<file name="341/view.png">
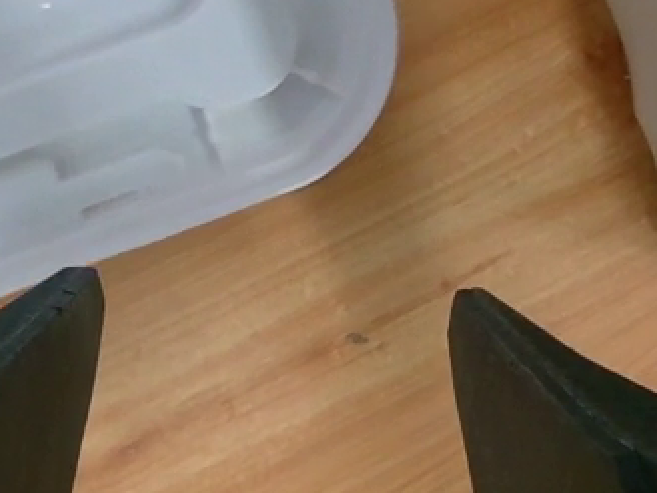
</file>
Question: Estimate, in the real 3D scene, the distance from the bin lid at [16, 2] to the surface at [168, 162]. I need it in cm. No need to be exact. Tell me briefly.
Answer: Close to 5 cm.

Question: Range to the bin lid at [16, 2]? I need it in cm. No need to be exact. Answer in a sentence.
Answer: It's about 18 cm away.

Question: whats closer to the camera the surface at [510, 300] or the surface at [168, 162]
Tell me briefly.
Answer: Should be the surface at [168, 162].

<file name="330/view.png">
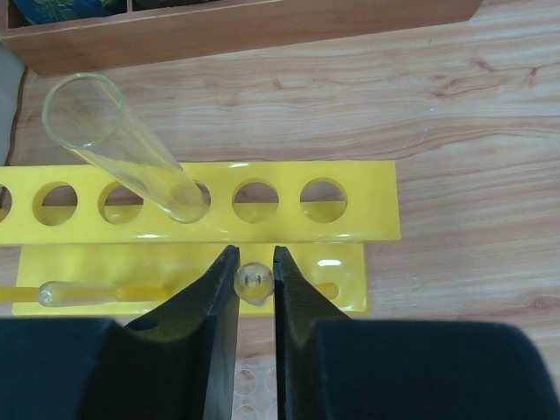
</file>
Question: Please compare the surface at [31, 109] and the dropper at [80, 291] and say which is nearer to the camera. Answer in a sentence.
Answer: The dropper at [80, 291] is the nearer one.

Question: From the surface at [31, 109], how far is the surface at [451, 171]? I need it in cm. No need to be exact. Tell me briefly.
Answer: 32 cm

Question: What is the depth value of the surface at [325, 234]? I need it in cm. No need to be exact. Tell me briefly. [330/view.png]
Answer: 17 cm from the camera.

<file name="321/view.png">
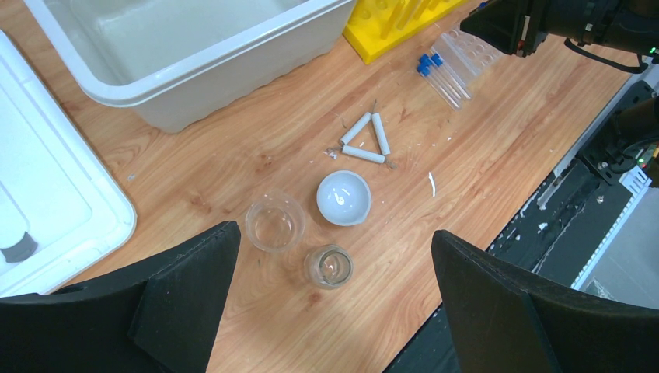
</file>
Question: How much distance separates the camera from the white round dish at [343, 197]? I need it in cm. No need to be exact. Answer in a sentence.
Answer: It's 40 cm away.

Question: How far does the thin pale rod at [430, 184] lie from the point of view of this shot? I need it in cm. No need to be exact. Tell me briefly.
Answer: About 44 cm.

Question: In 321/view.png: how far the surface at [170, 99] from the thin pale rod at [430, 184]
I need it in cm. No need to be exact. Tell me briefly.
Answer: roughly 32 cm

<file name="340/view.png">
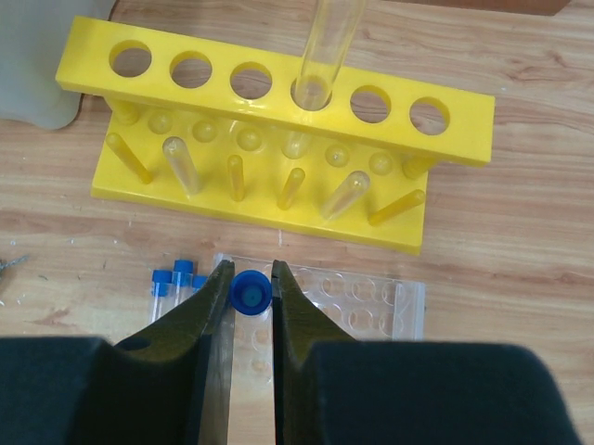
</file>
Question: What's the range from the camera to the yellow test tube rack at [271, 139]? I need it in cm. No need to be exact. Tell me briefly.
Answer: Somewhere near 28 cm.

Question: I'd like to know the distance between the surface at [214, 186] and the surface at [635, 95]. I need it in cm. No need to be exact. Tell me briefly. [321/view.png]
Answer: Roughly 66 cm.

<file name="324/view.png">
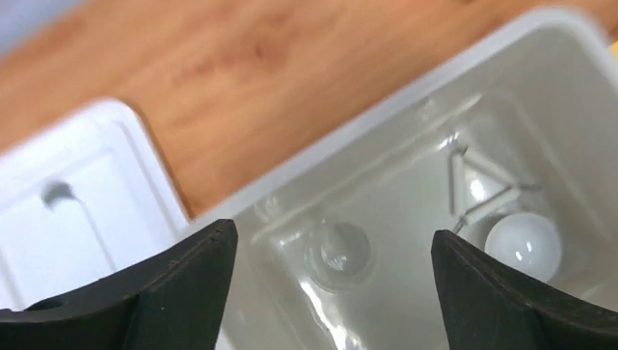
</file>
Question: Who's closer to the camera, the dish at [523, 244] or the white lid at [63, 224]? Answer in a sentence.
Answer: The dish is closest.

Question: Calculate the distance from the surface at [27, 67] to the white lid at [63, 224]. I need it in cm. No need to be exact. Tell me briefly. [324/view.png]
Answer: roughly 16 cm

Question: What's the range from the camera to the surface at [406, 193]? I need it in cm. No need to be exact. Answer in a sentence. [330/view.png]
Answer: The surface at [406, 193] sits about 27 cm away.

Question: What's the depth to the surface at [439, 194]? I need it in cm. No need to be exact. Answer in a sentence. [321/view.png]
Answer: I'd estimate 44 cm.

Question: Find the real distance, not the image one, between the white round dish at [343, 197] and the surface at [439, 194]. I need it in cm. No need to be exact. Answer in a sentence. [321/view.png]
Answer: I'd say 13 cm.

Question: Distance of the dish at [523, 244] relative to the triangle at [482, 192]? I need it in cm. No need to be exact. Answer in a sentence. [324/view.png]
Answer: It comes to 6 cm.

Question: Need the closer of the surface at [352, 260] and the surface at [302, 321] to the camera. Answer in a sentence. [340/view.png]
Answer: That would be the surface at [302, 321].

